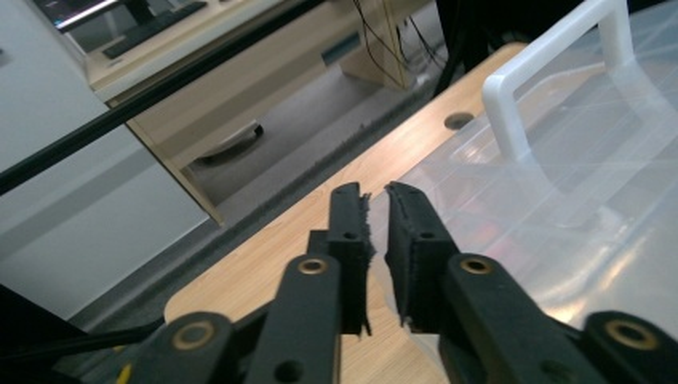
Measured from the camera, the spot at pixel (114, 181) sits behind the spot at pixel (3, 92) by 0.24 m.
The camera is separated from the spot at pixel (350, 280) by 0.08 m.
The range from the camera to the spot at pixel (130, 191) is 1.30 m.
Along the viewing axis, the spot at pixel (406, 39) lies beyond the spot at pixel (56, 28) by 0.78 m.
